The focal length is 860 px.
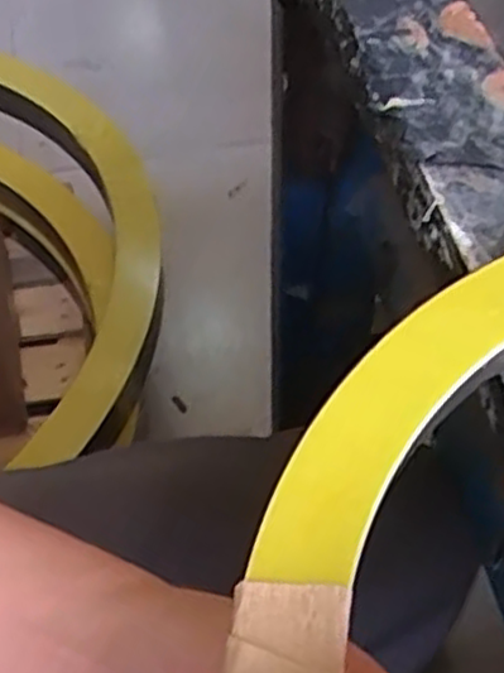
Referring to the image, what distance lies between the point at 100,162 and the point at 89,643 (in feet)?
2.81

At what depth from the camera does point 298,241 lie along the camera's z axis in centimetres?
56.2

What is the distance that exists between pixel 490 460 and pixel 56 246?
0.72 meters

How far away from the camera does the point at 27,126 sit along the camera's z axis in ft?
3.60

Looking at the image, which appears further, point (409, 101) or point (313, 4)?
point (313, 4)

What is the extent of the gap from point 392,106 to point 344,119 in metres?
0.22

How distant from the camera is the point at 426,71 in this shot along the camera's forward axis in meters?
0.26

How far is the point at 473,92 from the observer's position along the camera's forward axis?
255mm

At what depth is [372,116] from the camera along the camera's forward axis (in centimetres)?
25.6

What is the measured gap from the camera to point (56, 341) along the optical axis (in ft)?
3.37

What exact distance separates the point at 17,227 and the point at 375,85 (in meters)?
0.90

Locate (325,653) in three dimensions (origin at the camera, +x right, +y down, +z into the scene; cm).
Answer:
(1.2, 5.1, 13.8)

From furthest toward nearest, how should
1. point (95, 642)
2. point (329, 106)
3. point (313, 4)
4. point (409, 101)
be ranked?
point (329, 106) → point (313, 4) → point (409, 101) → point (95, 642)

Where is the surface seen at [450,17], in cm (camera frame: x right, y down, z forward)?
(6.2, -10.0, 28.0)

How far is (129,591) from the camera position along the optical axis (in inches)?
8.39

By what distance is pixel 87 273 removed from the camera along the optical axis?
0.95m

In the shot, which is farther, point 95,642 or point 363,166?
point 363,166

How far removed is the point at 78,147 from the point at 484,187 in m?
0.87

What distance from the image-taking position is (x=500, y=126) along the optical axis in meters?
0.25

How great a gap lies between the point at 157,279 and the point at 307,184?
43.5 cm

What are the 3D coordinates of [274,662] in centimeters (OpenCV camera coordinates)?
(0.3, 5.2, 13.6)

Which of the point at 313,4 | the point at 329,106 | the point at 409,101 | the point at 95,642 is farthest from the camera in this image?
the point at 329,106
